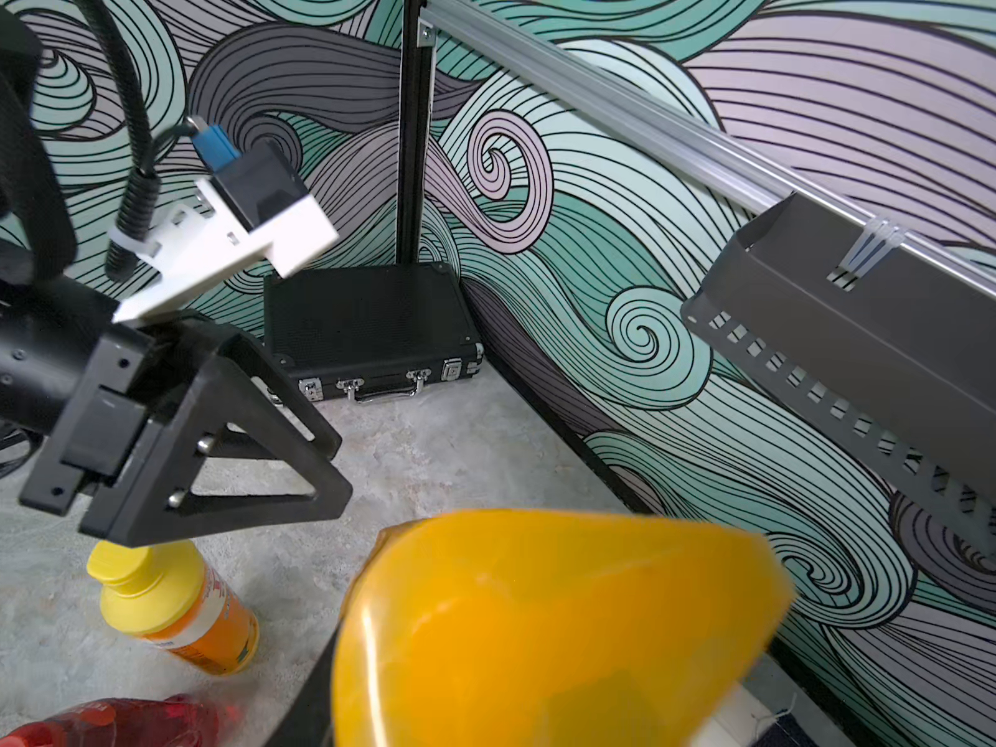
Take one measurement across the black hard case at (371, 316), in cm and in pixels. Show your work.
Physical span ≈ 20.5 cm
Edge pixels: (369, 266), (376, 394)
Span in the image = √((376 - 369)² + (394 - 266)²) = 128 px
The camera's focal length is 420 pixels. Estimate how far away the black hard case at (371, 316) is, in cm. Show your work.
Depth = focal length · physical span / span in the image = 420 · 20.5 / 128 = 67.3 cm
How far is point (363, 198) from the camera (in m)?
0.664
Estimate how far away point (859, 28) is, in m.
0.282
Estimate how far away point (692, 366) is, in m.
0.472
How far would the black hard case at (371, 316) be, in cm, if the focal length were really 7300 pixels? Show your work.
Depth = focal length · physical span / span in the image = 7300 · 20.5 / 128 = 1169.1 cm
